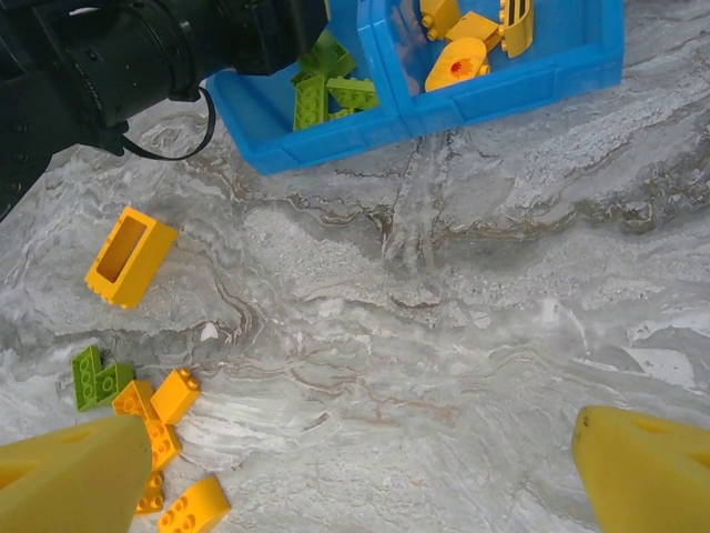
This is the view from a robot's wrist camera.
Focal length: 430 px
The vertical direction in the image that takes the gripper toward the blue bin at (x=572, y=58) is up.
The blue bin at (x=572, y=58) is out of line with the gripper, and to fix that it must be moved in the image to the left.
Best lateral move for the gripper to line up with the small orange brick at (x=179, y=391): left.
